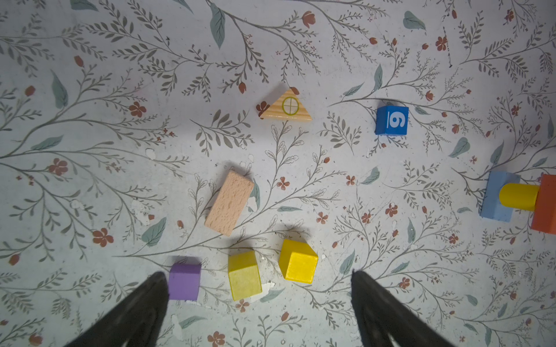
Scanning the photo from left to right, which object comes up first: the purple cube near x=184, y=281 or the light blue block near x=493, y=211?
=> the purple cube
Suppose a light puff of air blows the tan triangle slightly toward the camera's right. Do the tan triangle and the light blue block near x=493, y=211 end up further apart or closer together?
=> closer together
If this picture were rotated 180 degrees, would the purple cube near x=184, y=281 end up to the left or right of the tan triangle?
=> right
